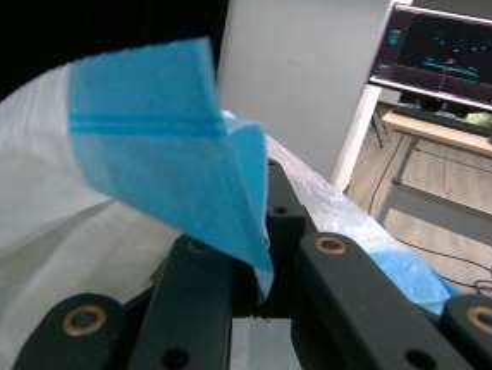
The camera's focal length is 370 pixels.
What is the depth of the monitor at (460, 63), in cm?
145.9
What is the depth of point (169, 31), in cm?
159.6
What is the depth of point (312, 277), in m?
0.066
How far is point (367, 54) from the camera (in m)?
1.633
